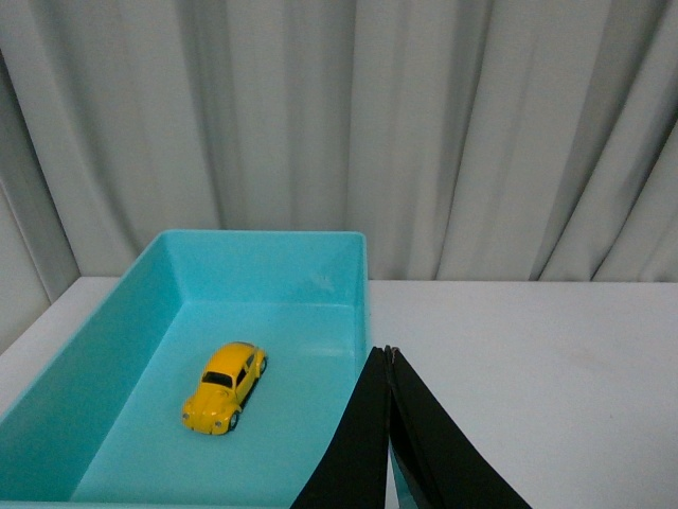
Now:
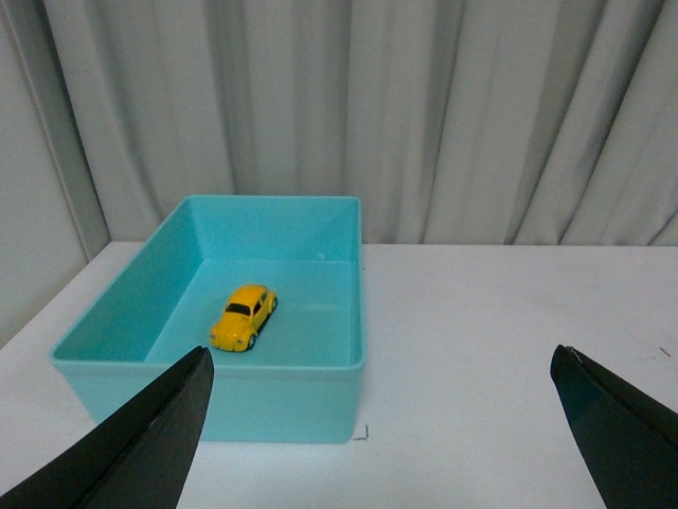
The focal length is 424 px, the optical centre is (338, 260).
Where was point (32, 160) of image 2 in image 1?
out of view
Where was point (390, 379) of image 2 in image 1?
hidden
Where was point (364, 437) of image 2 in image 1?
hidden
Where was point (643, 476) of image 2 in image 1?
on the gripper
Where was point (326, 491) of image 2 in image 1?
out of view
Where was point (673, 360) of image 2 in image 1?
out of view
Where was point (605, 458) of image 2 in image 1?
on the gripper
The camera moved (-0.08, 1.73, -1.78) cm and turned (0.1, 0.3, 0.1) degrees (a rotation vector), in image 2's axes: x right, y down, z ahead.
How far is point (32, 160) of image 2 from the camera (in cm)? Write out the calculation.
Match in image 1: out of view, so can't triangulate
Estimated depth ≈ 50.4 cm
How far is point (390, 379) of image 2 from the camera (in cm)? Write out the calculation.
Match in image 1: hidden, so can't triangulate
Estimated depth ≈ 42.4 cm
